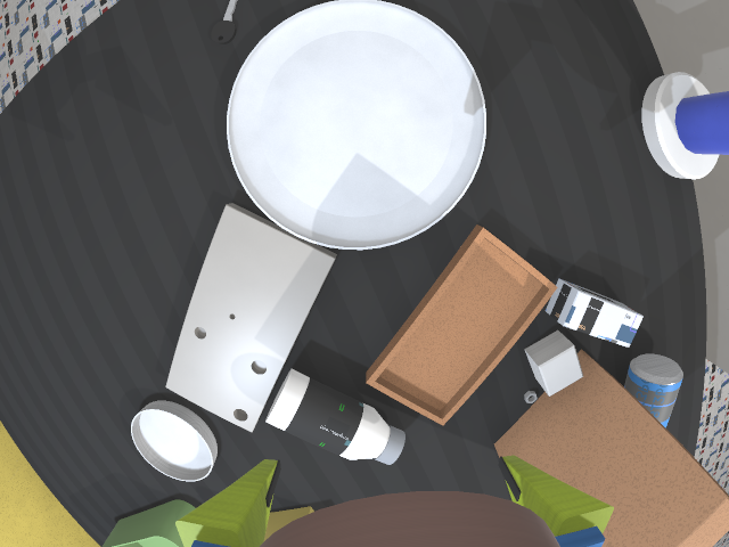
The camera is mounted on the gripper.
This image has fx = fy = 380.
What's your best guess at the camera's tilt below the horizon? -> Around 75°.
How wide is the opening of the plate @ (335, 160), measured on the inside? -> Around 17 centimetres.
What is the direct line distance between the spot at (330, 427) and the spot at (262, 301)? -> Around 10 centimetres.
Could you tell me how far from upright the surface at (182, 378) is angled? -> Around 90°.
